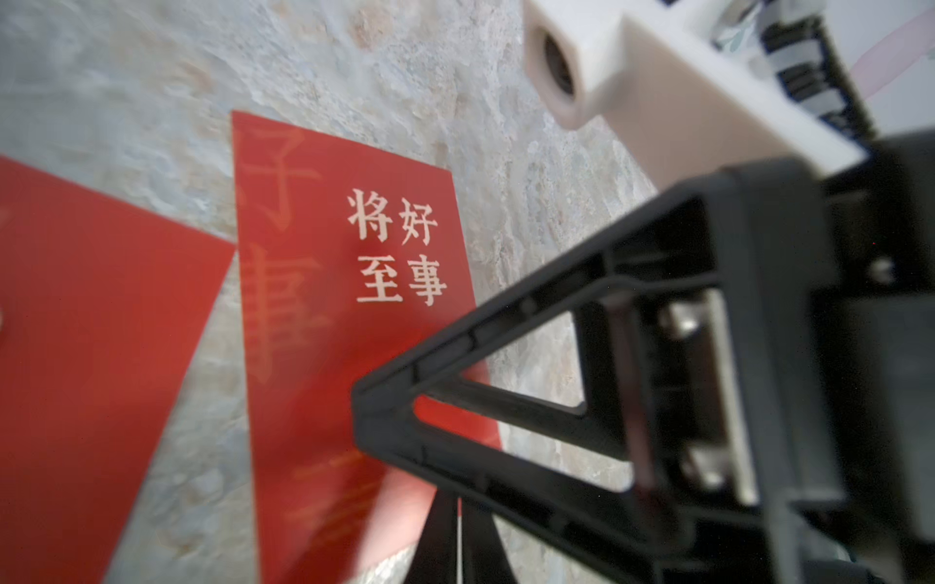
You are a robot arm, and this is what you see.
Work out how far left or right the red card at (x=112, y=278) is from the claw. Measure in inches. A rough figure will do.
Left 3 in
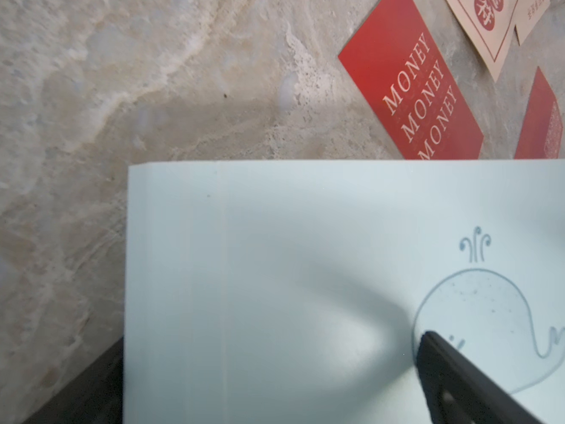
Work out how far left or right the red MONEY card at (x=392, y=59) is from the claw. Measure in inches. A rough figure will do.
Right 3 in
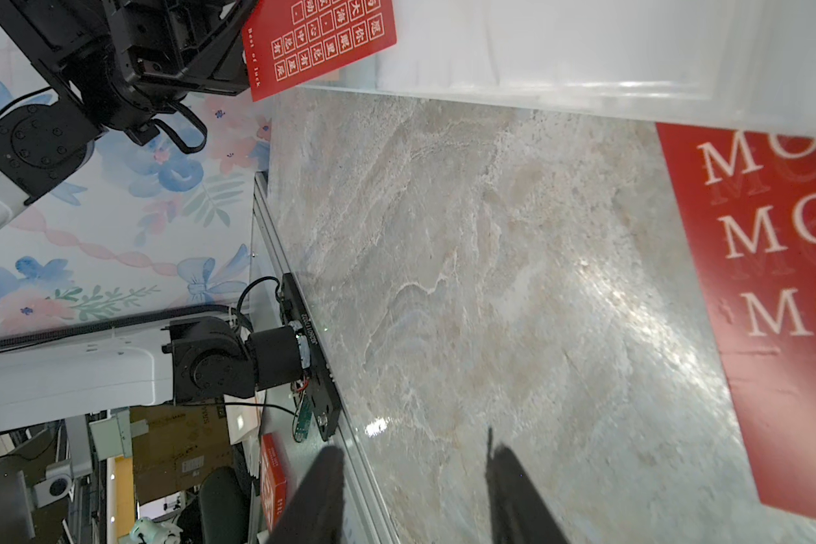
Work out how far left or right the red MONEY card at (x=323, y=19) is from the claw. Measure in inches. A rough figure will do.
Left 3 in
